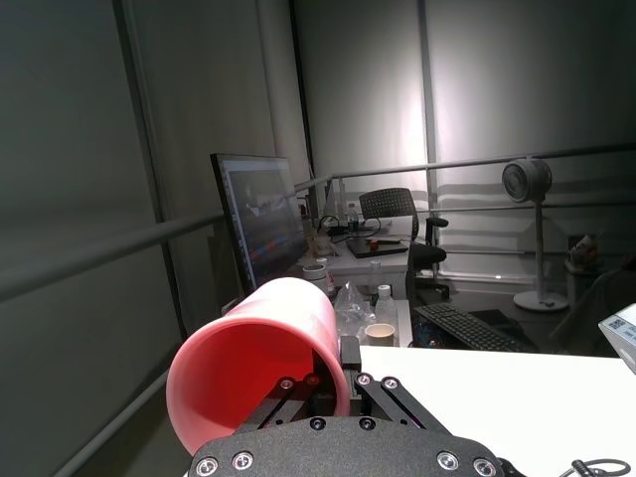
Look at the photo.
Distance (point (x=24, y=311), point (x=490, y=20)) (feet):
10
point (x=448, y=118) to point (x=176, y=137) depth separation (feet):
5
point (x=392, y=284) depth (from camera) (feet):
5
